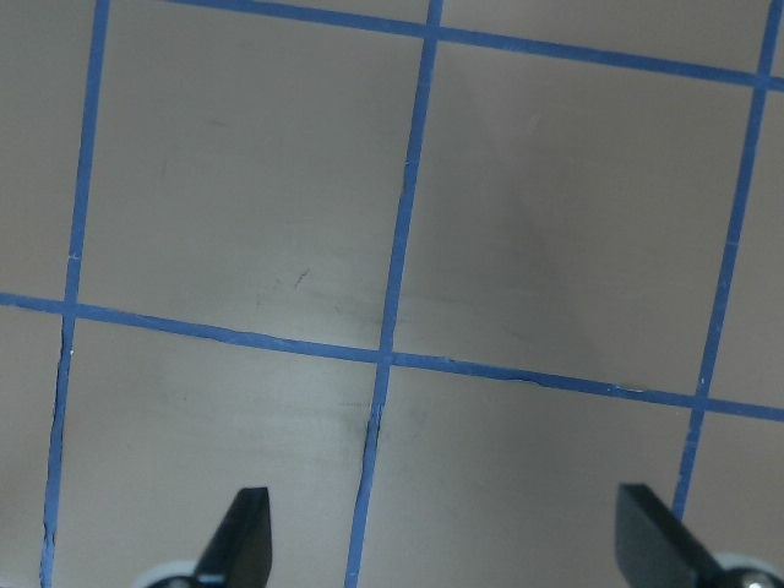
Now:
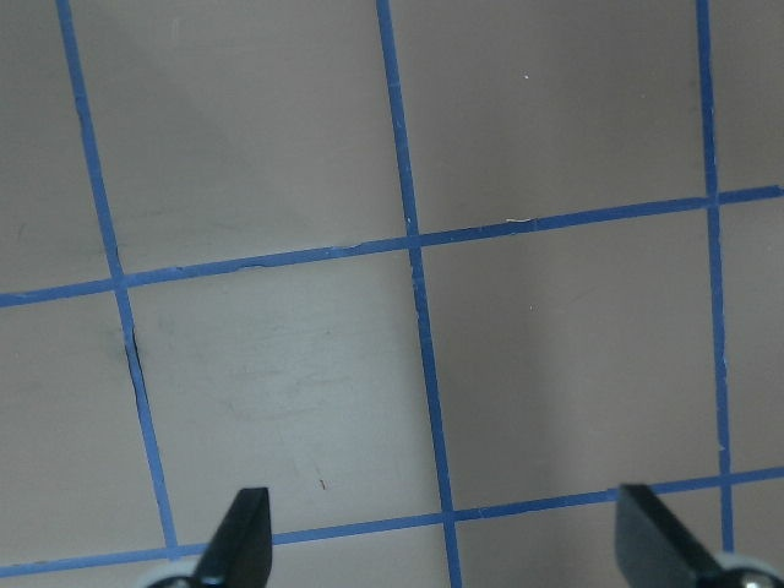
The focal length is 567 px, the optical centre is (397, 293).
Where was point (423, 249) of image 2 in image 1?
[706, 413]
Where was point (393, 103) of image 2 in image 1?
[725, 262]
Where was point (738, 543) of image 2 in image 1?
out of view
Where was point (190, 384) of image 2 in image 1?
[421, 480]
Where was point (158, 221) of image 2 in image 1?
[447, 308]
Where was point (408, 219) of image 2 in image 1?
[702, 380]
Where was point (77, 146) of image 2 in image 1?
[392, 210]
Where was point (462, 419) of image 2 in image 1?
out of view
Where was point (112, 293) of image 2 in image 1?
[373, 366]
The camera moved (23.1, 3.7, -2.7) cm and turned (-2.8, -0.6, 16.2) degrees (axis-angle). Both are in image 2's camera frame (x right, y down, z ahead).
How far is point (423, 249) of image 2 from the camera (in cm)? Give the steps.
Same point in image 1: (706, 413)
Lens distortion: small
Corrected for the turn = (706, 413) rotated by (2.8, 0.6, -16.2) degrees = (729, 294)
Disparity in x = 729 - 423 = 306 px
Pixels from centre = 729 - 397 = 332 px
Depth = (focal length * move right - pixels from centre * move ahead) / disparity = (567 * 23.1 - 332 * (-2.7)) / 306 = (13097.7 - (-896.4)) / 306 = 13994.1 / 306 = 45.7 cm
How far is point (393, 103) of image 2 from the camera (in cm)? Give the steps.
Same point in image 1: (725, 262)
Lens distortion: small
Corrected for the turn = (725, 262) rotated by (2.8, 0.6, -16.2) degrees = (710, 142)
Disparity in x = 710 - 393 = 317 px
Pixels from centre = 710 - 397 = 313 px
Depth = (focal length * move right - pixels from centre * move ahead) / disparity = (567 * 23.1 - 313 * (-2.7)) / 317 = (13097.7 - (-845.1)) / 317 = 13942.8 / 317 = 44.0 cm
